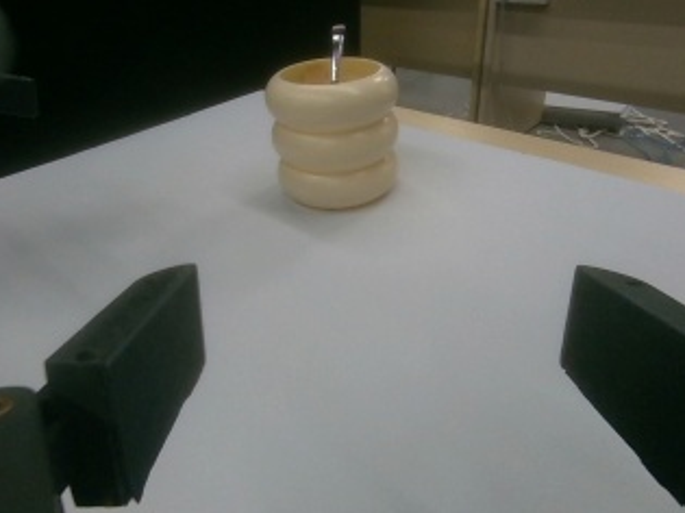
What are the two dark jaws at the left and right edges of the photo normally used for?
They are normally used for gripping and picking up objects.
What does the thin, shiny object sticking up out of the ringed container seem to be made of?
It seems to be made of metal.
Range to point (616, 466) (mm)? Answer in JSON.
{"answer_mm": 201}
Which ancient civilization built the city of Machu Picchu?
The Inca civilization built Machu Picchu.
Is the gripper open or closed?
Open
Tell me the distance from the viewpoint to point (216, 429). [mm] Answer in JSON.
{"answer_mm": 227}
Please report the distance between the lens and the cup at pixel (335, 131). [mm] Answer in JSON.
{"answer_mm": 346}
